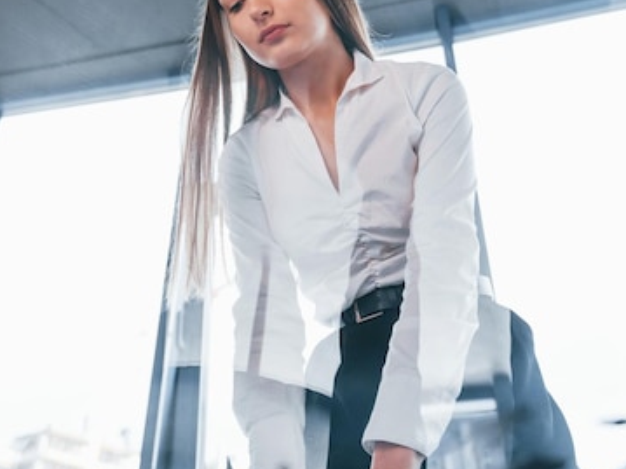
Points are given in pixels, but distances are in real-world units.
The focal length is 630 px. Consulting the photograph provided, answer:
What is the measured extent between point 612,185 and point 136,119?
834 mm

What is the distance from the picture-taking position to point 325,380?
0.73m

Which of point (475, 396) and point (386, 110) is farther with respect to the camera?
point (386, 110)

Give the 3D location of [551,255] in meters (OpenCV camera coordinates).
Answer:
(0.32, 0.03, 0.84)

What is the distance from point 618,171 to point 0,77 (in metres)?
1.18

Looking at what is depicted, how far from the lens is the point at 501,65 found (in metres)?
1.02

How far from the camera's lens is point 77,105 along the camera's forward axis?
1.25 meters

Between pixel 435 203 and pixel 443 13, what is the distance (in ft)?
1.73

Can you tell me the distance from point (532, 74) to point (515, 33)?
4.4 inches

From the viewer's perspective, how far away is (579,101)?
3.17 ft

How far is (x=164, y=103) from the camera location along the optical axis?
1154 millimetres

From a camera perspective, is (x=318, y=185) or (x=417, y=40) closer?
(x=318, y=185)

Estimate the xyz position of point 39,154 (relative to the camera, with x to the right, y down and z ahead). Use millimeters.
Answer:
(-546, -161, 1248)

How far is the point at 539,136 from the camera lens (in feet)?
3.13

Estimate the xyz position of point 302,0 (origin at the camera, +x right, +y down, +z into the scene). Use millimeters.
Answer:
(-15, -331, 870)

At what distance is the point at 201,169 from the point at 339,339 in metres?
0.37

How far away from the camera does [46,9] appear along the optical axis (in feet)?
4.36

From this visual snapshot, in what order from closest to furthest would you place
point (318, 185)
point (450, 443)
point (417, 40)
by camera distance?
point (450, 443)
point (318, 185)
point (417, 40)

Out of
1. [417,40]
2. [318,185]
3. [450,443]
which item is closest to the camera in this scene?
[450,443]

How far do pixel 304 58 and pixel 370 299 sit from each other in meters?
0.37

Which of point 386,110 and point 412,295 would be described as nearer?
point 412,295

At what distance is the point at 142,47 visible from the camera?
120 centimetres

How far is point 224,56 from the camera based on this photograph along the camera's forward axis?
95cm
